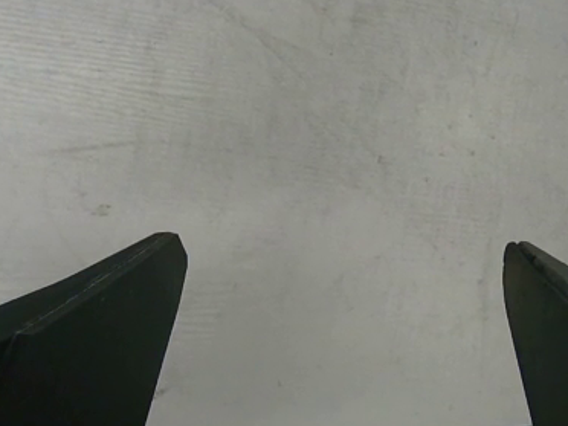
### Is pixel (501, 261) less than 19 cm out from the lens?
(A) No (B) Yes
A

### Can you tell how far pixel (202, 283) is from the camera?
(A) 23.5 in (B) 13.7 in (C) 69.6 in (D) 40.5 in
B

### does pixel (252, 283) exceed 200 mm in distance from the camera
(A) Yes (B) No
A

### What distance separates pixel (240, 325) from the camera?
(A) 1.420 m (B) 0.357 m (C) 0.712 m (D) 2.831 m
B

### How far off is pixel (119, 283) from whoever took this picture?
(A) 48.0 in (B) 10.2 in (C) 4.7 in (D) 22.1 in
C

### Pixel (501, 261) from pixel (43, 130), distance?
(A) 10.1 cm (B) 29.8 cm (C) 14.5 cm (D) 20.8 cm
B

